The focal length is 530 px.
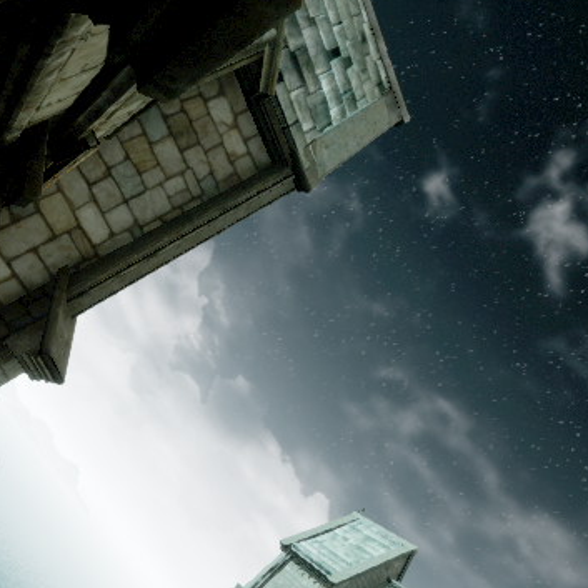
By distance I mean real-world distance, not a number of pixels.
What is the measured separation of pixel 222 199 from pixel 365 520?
3040 cm

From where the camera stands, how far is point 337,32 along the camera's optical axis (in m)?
12.5

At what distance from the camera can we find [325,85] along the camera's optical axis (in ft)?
38.7

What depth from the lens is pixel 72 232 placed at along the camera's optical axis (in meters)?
8.30

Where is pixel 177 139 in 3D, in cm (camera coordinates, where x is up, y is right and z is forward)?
(255, -200, 926)

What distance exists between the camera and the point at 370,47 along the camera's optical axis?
13.7 m

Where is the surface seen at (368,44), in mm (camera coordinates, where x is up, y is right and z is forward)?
(5816, 1702, 13682)

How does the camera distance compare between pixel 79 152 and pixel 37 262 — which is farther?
pixel 37 262

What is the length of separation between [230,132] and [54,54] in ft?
25.1

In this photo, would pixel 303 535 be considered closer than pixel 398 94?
No

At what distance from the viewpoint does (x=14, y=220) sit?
7.83 metres

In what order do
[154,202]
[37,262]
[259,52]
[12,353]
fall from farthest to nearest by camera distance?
[259,52], [154,202], [37,262], [12,353]

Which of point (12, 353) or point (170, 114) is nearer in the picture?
point (12, 353)

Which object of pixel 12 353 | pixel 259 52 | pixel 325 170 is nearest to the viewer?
pixel 12 353

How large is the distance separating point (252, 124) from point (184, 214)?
2.15 m

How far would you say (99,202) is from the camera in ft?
28.0

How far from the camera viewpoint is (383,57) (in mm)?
14095

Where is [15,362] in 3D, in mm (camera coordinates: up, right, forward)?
(-1022, -4130, 7554)

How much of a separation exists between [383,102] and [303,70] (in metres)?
3.29

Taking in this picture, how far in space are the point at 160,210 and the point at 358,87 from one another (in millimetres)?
6265

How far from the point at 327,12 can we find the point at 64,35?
1124 cm

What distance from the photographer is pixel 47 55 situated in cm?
242

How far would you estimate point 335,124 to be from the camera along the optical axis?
39.2ft
